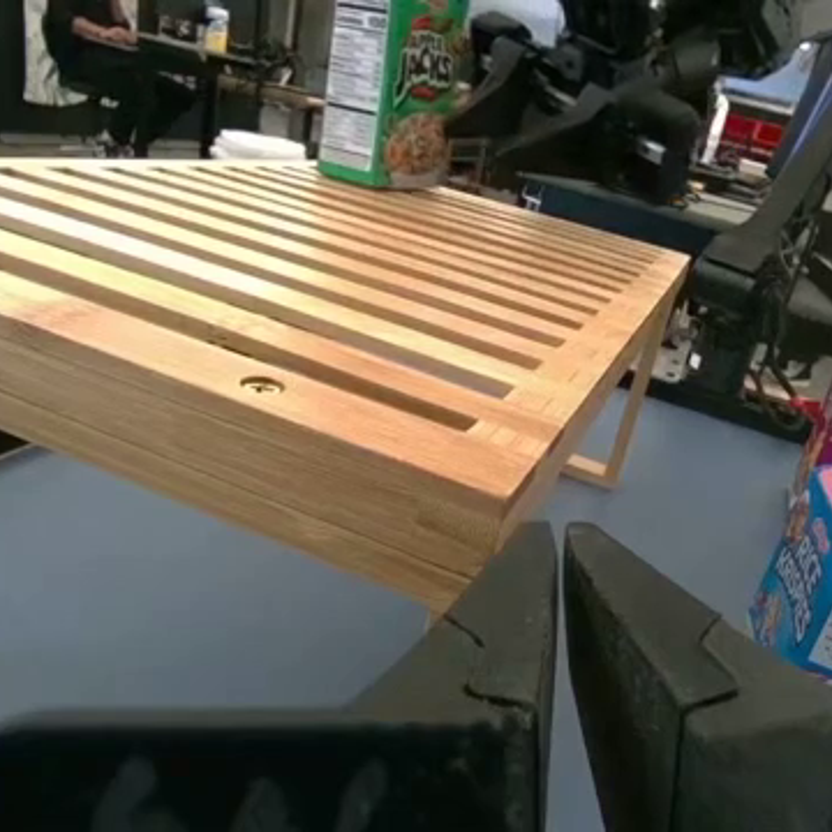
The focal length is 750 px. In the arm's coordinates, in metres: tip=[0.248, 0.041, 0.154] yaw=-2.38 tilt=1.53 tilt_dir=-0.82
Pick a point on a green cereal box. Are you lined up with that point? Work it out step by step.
Green cereal box: at (400, 47)
Where the gripper would land if lowered vertically: (556, 568)
Offset right in the picture ≈ -0.081 m
Offset up in the picture ≈ 0.353 m
Picture right, in the arm's axes = (cos(yaw), sin(yaw)) = (cos(-2.38), sin(-2.38)) = (-0.724, -0.690)
Picture up, in the arm's axes = (-sin(yaw), cos(yaw)) = (0.690, -0.724)
Move = offset right × picture right + offset up × picture up = -0.081 × (-0.724, -0.690) + 0.353 × (0.690, -0.724) = (0.302, -0.200) m
Goal = tip + move = (0.248, 0.041) + (0.302, -0.200) = (0.550, -0.159) m
Distance to move = √(0.302² + (-0.200)²) = 0.362 m
Lined up (within 0.02 m)? 0.362 ≥ 0.02, so no
